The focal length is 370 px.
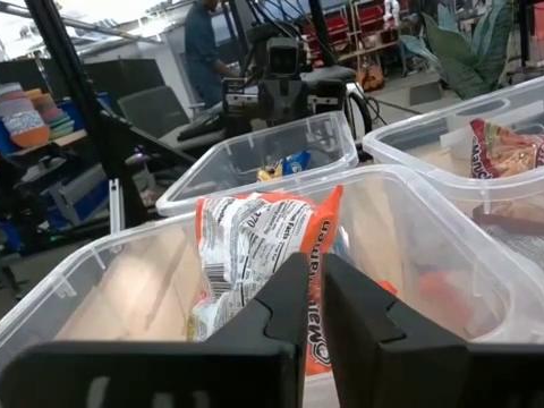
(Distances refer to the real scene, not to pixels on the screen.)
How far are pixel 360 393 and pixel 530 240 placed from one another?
20.5cm

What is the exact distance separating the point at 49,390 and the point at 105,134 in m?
0.80

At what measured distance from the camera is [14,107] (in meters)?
2.35

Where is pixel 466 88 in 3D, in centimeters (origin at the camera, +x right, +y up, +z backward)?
(31.9, 18.9, -59.0)

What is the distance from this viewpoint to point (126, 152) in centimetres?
77.4

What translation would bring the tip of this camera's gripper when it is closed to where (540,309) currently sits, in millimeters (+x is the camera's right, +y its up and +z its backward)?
(85, -20, -21)

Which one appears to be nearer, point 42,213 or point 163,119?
point 42,213

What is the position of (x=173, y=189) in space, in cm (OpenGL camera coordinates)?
(-9.7, 1.4, -36.4)

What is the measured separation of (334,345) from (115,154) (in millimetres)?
769

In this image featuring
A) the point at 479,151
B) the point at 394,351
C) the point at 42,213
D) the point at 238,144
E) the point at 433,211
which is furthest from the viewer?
the point at 42,213

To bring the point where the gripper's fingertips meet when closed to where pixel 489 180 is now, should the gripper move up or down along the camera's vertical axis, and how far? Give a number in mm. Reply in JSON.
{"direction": "up", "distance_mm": 33}

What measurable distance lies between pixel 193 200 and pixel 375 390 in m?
0.30

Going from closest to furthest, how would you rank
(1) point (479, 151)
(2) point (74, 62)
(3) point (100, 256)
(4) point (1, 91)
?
(3) point (100, 256)
(1) point (479, 151)
(2) point (74, 62)
(4) point (1, 91)

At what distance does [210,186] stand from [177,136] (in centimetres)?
99.1

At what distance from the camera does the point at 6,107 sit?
235.3 centimetres

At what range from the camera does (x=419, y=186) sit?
237 mm

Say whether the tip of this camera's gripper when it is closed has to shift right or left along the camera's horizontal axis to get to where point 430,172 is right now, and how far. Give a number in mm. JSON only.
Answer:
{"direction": "right", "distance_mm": 91}

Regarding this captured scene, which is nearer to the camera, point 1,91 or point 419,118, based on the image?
point 419,118

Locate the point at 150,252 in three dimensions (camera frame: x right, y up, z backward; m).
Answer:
(-0.101, -0.040, -0.306)

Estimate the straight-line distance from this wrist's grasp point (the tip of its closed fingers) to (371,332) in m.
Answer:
0.04

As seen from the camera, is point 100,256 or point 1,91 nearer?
point 100,256

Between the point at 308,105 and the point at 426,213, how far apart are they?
40.5 cm

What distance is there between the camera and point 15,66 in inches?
142.95

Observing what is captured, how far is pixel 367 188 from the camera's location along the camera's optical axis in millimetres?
280

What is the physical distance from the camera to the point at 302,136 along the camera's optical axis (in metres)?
0.55

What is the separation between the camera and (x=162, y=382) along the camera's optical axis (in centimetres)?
3.4

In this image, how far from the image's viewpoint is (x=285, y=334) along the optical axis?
0.202 feet
